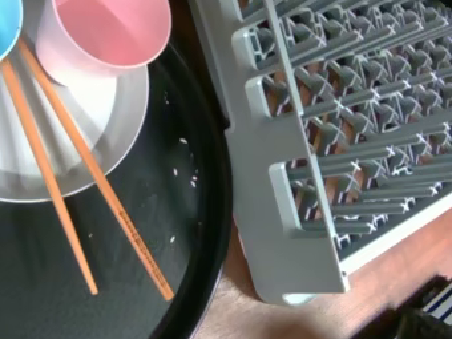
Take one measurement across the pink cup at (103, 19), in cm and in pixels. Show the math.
Physical size: about 7.6 cm
Edge pixels: (45, 3), (166, 38)
Size in the image = sqrt((166 - 45)^2 + (38 - 3)^2) = 126 px
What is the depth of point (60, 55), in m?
0.27
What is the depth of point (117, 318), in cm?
33.4
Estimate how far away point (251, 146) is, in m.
0.36
